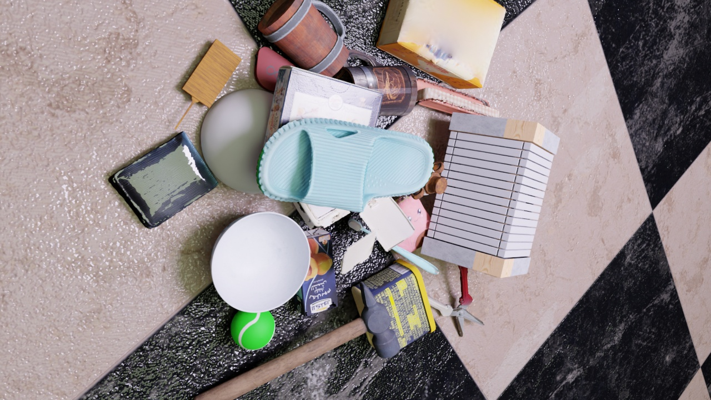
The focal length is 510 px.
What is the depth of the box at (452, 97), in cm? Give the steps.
Edge pixels: (416, 88), (499, 116)
Real span across the view: about 15.4 cm
Span in pixels = sqrt((499 - 416)^2 + (116 - 88)^2) = 88 px
Depth = focal length * real span / span in pixels = 510 * 15.4 / 88 = 89.2 cm
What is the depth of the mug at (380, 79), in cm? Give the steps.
Edge pixels: (343, 67), (413, 108)
Real span across the view: about 12.6 cm
Span in pixels = sqrt((413 - 343)^2 + (108 - 67)^2) = 81 px
Depth = focal length * real span / span in pixels = 510 * 12.6 / 81 = 79.3 cm
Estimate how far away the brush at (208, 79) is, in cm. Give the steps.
Edge pixels: (229, 49), (174, 129)
Real span across the view: about 13.1 cm
Span in pixels = sqrt((229 - 174)^2 + (129 - 49)^2) = 97 px
Depth = focal length * real span / span in pixels = 510 * 13.1 / 97 = 68.9 cm
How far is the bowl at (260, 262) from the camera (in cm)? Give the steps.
Edge pixels: (258, 212), (258, 312)
Real span across the view: about 14.5 cm
Span in pixels = 312 - 212 = 100 px
Depth = focal length * real span / span in pixels = 510 * 14.5 / 100 = 74.0 cm
